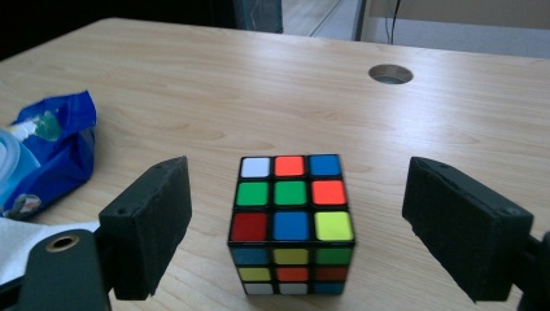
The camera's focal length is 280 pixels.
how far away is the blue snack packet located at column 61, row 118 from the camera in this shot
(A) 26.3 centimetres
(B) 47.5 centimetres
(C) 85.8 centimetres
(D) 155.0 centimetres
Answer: A
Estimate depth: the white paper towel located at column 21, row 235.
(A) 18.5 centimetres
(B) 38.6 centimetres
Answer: A
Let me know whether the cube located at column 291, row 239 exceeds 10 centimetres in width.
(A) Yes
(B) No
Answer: B
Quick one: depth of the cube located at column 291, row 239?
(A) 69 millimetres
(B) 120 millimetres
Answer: B
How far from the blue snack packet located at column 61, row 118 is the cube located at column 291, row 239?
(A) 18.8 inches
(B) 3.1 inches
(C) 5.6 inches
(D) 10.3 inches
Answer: D
